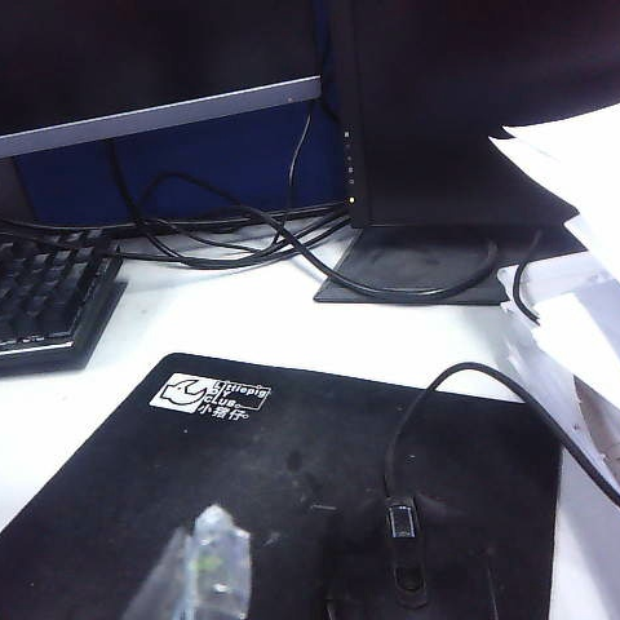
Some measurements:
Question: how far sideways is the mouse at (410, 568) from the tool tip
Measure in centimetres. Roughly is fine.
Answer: Should be 6 cm right.

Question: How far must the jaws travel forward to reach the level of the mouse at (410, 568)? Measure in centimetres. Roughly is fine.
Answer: Around 7 cm to go.

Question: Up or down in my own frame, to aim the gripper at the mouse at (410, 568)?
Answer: It's down.

